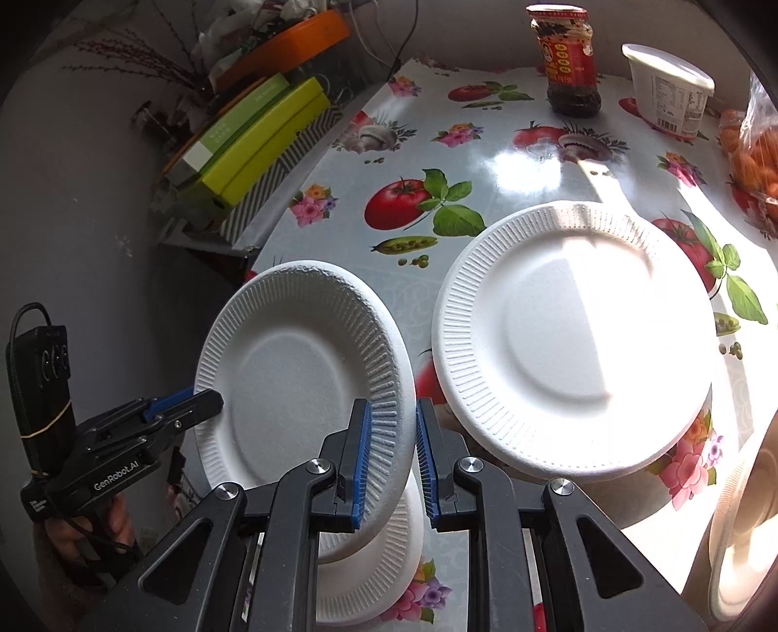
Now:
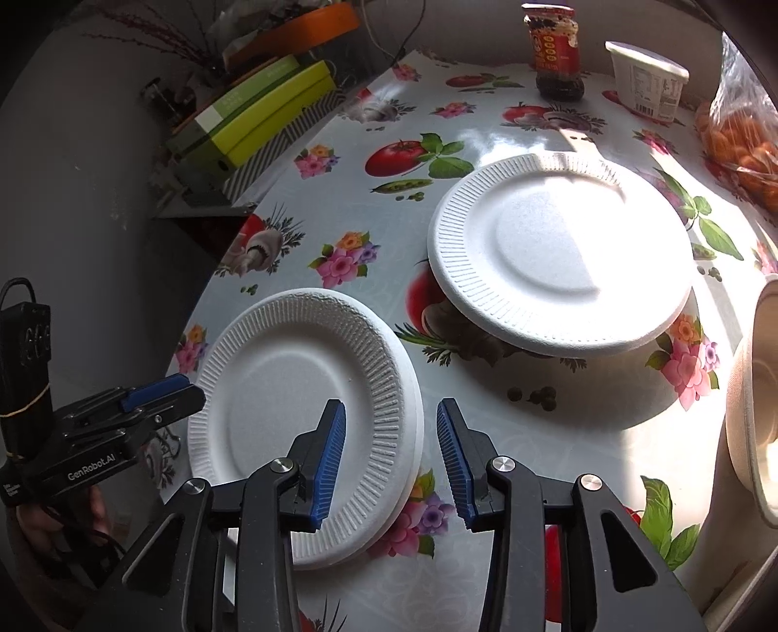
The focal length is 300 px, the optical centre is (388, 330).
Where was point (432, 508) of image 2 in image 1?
[432, 589]
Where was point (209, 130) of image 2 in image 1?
[199, 168]
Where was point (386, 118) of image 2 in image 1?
[385, 146]
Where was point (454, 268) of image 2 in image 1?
[458, 366]
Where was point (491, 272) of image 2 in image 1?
[499, 373]
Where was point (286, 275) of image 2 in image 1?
hidden
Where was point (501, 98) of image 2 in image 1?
[510, 116]
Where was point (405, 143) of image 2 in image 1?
[407, 183]
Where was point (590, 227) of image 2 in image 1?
[609, 306]
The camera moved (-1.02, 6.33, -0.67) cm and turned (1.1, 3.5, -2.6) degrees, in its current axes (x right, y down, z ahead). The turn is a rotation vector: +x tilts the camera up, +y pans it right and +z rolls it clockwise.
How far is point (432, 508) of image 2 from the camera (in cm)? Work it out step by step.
Same point in image 1: (432, 589)
Lens distortion: too large to triangulate
Depth by eye ≈ 12.6 cm
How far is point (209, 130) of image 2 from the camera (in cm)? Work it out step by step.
Same point in image 1: (199, 168)
Lens distortion: too large to triangulate
Depth by eye ≈ 32.0 cm
